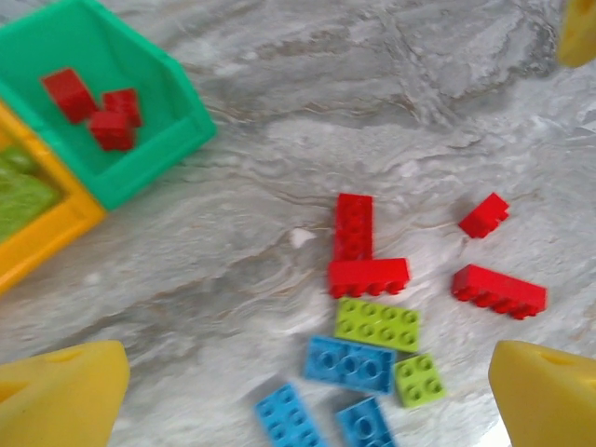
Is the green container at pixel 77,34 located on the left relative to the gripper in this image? Yep
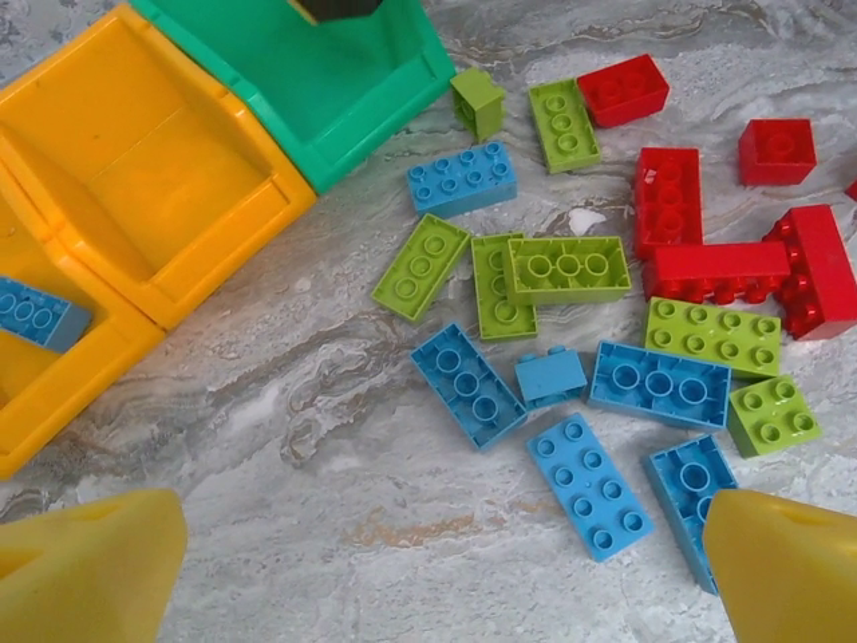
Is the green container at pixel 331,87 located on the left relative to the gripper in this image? Yep
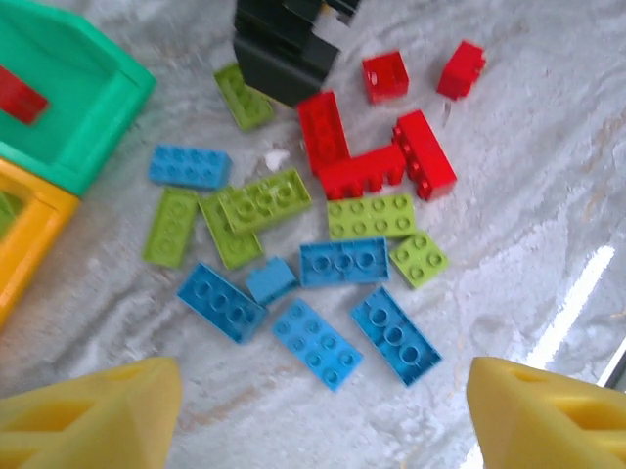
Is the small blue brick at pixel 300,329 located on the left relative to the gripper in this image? Yep
